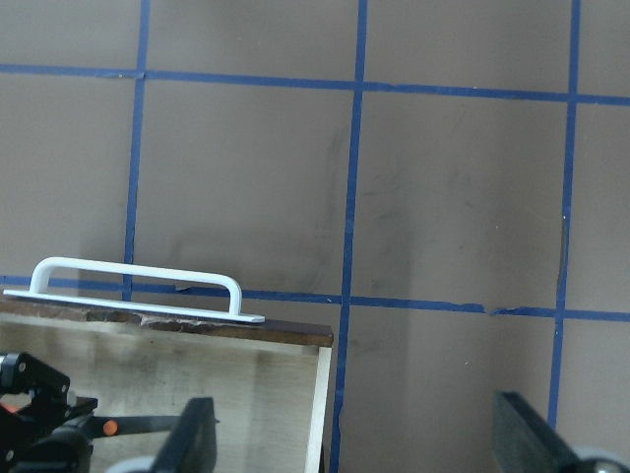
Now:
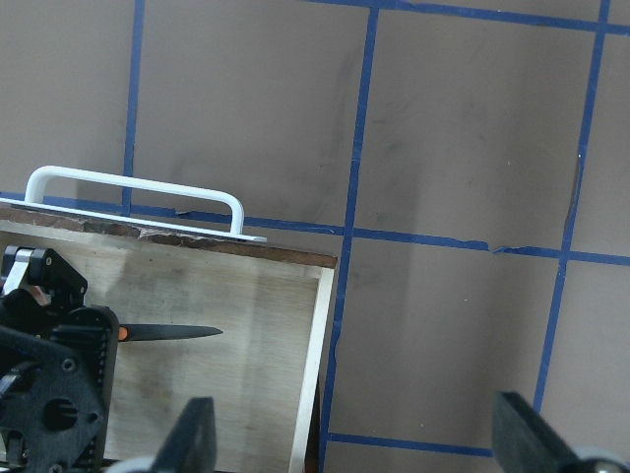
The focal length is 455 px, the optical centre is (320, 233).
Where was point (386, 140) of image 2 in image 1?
[377, 210]
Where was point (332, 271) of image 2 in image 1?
[329, 349]
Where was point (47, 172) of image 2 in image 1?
[51, 264]
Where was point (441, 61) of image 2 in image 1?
[424, 135]
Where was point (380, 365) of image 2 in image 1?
[385, 435]
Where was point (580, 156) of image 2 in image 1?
[565, 217]
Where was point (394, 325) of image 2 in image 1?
[396, 393]
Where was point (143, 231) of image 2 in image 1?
[144, 318]
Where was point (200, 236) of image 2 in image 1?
[199, 320]
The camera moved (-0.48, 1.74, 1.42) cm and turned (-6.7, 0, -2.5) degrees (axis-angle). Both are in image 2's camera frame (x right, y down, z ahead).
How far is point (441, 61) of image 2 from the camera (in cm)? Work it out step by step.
In image 1: (424, 135)
Lens distortion: small
With the camera's turn undone = (424, 135) rotated by (6.7, 0, 2.5) degrees = (433, 82)
Shift in y = 82 - 61 = 21 px
Pixels from centre = 82 - 233 = -151 px
Depth = (focal length * move down - pixels from centre * move ahead) / shift = (455 * 1.74 - (-151) * 1.42) / 21 = (791.7 - (-214.42)) / 21 = 1006.12 / 21 = 47.9 cm
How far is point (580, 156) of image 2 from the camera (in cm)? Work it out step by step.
In image 1: (565, 217)
Lens distortion: small
With the camera's turn undone = (565, 217) rotated by (6.7, 0, 2.5) degrees = (569, 174)
Shift in y = 174 - 156 = 18 px
Pixels from centre = 174 - 233 = -59 px
Depth = (focal length * move down - pixels from centre * move ahead) / shift = (455 * 1.74 - (-59) * 1.42) / 18 = (791.7 - (-83.78)) / 18 = 875.48 / 18 = 48.6 cm
